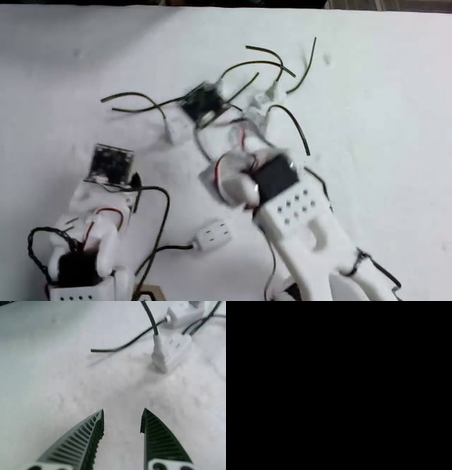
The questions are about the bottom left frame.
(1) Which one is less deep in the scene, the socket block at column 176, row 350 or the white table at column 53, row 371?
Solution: The closer one is the socket block.
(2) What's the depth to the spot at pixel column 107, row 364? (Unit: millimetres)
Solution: Its depth is about 250 mm.
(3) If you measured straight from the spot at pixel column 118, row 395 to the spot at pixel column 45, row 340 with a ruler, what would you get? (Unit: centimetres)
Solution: The distance is about 19.6 cm.
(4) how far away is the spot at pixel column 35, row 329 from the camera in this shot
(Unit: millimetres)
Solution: Somewhere near 335 mm.
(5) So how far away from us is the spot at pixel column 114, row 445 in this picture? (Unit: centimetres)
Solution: The depth is 19.2 cm.
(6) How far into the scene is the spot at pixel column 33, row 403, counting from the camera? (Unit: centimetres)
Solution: Somewhere near 25.0 cm.
